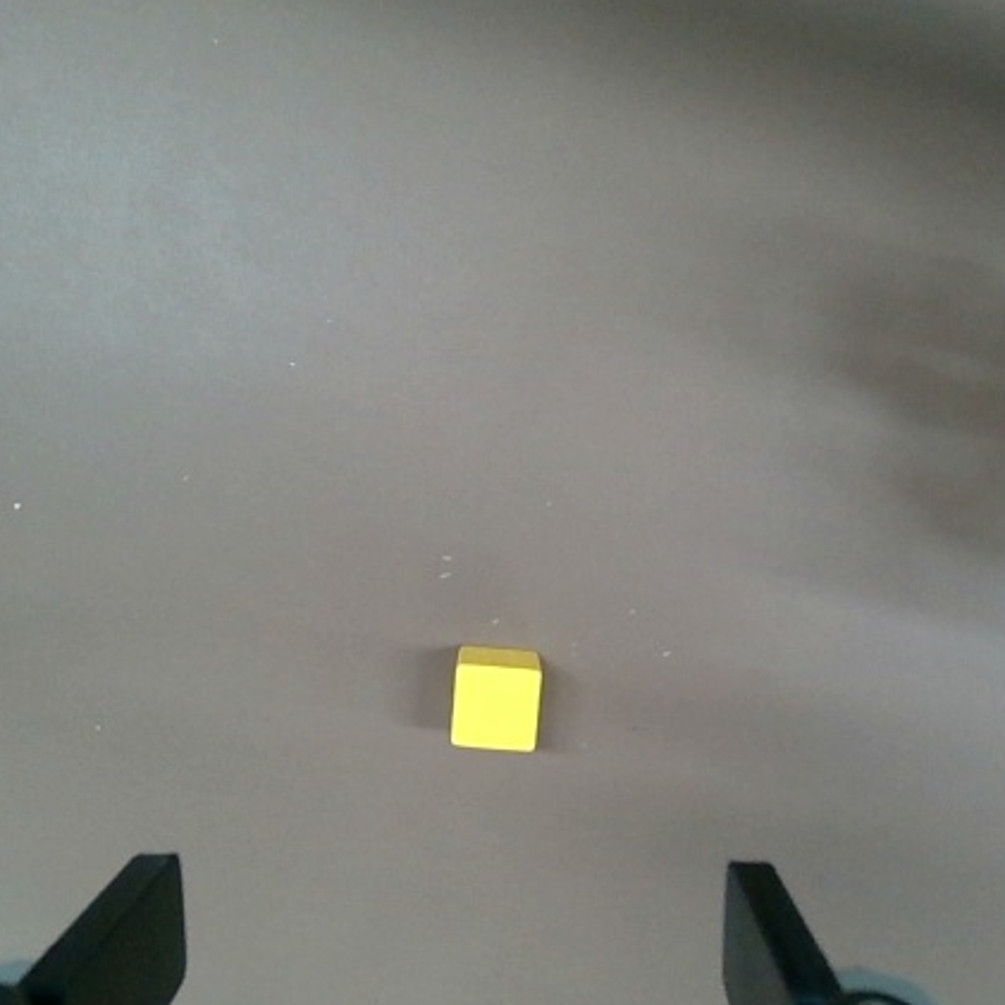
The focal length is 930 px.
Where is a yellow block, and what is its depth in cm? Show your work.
Location: (495, 676)
Opposite edges: (493, 747), (500, 649)
Size in pixels = √((500 - 493)² + (747 - 649)²) = 98 px
Physical size ≈ 5.8 cm
Depth = focal length × physical size / size in pixels = 930 × 5.8 / 98 = 55.0 cm
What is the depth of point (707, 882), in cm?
60.9
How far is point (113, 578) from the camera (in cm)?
57.4
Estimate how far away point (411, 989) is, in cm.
61.4
